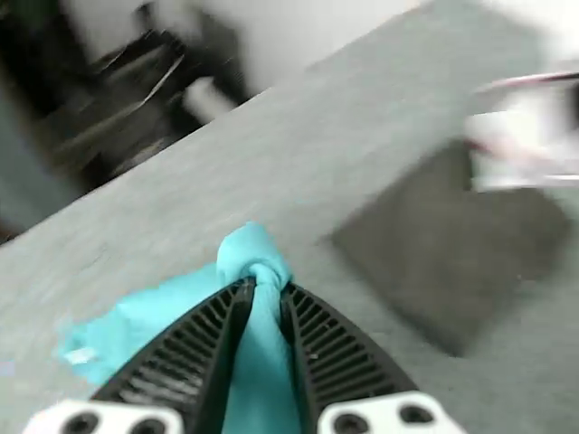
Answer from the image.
If you measured from the camera, would point column 25, row 158 or point column 476, row 364 be closer?

point column 476, row 364

Find the depth of point column 200, row 225. In inches, please.

16.5 inches

the depth at point column 127, row 202 in inches?

17.4 inches

